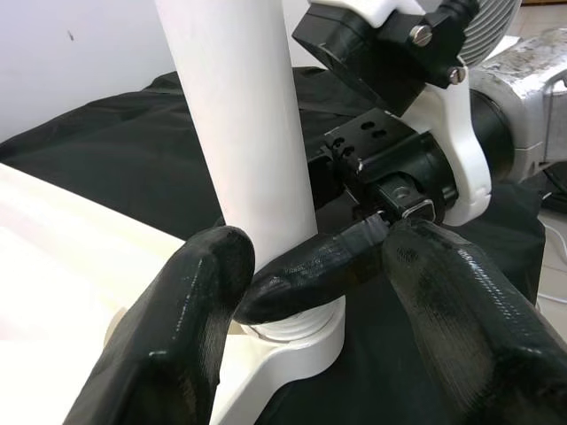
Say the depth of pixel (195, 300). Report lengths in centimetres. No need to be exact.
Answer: 6
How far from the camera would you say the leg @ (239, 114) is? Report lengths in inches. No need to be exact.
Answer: 5
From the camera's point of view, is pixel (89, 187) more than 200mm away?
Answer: Yes.
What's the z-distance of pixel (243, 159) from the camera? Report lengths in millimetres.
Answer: 133
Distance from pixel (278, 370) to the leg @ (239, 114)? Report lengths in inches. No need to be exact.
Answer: 5
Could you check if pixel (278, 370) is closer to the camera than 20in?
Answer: Yes.
